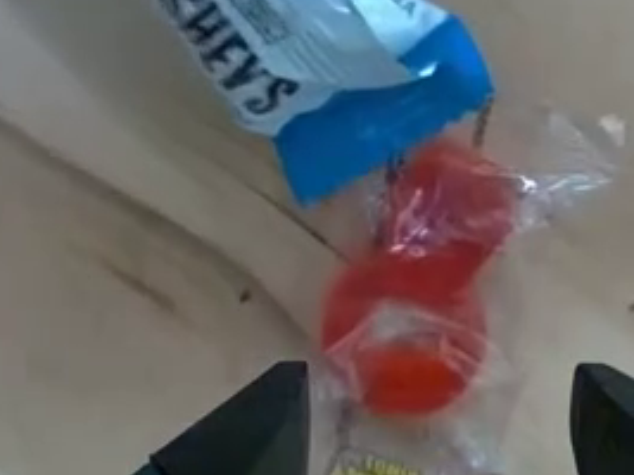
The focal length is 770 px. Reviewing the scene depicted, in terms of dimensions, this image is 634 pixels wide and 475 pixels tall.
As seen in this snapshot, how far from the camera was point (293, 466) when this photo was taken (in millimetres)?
92

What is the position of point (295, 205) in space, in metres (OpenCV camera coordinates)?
(-0.003, -0.005, 0.117)

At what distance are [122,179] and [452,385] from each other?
2.30 inches

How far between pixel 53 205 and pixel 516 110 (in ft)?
0.230

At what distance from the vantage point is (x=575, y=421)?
0.329 ft

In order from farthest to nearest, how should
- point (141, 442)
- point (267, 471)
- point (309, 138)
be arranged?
1. point (141, 442)
2. point (309, 138)
3. point (267, 471)

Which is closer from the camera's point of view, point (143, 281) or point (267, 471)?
point (267, 471)

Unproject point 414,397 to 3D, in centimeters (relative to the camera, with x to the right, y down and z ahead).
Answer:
(1.5, 2.5, 11.7)

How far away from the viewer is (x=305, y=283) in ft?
0.397

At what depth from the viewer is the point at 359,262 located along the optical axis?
0.117m

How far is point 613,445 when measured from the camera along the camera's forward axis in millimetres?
86

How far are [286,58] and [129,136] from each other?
0.033 m

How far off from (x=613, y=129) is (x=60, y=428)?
0.102 meters

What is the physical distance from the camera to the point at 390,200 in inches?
4.43

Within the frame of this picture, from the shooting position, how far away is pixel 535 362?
0.398 ft

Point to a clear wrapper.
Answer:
(416, 317)

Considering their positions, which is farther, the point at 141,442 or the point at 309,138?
the point at 141,442

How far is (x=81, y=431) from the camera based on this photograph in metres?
0.134
